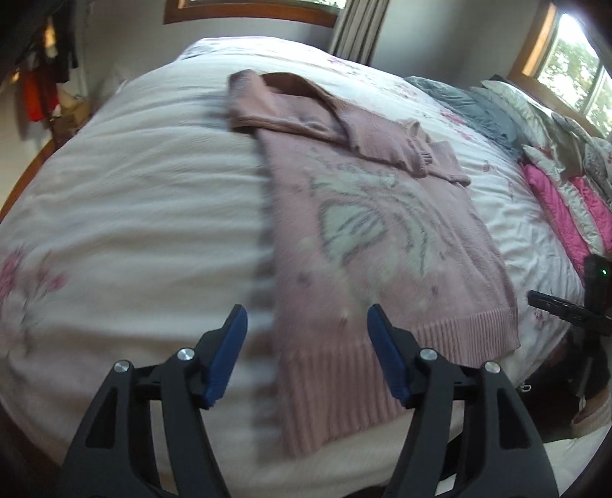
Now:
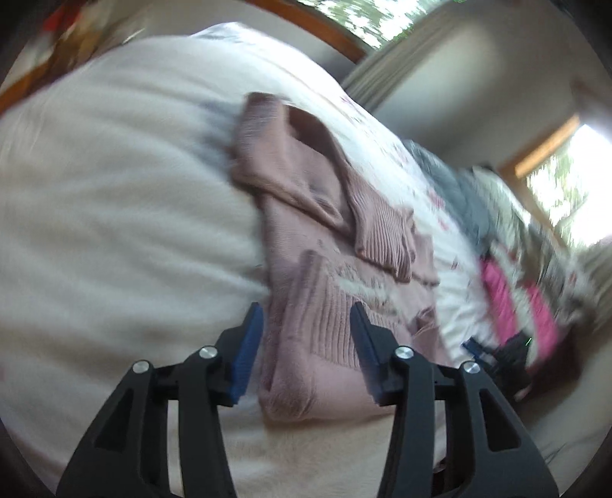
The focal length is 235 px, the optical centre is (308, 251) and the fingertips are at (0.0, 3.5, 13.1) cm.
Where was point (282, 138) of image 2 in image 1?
[266, 95]
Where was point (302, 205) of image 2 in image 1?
[292, 129]
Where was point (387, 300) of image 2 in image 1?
[396, 183]
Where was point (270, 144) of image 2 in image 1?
[252, 98]
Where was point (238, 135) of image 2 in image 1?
[229, 104]
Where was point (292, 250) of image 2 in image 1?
[286, 155]
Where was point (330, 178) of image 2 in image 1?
[317, 109]
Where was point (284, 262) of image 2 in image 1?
[279, 163]
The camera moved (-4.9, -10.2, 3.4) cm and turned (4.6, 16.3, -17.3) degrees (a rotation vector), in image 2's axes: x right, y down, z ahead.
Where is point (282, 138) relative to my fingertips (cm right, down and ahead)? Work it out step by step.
Same point in image 1: (266, 95)
Lens distortion: too large to triangulate
Depth by eye ≈ 25.9 cm
Right of the camera ≈ -3.1 cm
Down from the camera ≈ -13.7 cm
From the fingertips = (right, down, depth) - fingertips = (-3.1, -13.7, 25.9) - (0.0, 3.5, 13.1) = (-3.1, -17.2, 12.8) cm
Would closing now pinch that exact spot? no
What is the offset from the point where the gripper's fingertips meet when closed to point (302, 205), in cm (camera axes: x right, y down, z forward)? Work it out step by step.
Same point in image 1: (292, 129)
Lens distortion: too large to triangulate
Depth by eye ≈ 24.9 cm
Right of the camera = (x - centre x) · depth / focal length = (302 - 308) · 24.9 / 235 = -0.6 cm
Down from the camera = (y - centre y) · depth / focal length = (205 - 251) · 24.9 / 235 = -4.9 cm
From the fingertips = (right, down, depth) - fingertips = (-0.6, -4.9, 24.9) - (0.0, 3.5, 13.1) = (-0.6, -8.4, 11.8) cm
Would closing now pinch that exact spot? no
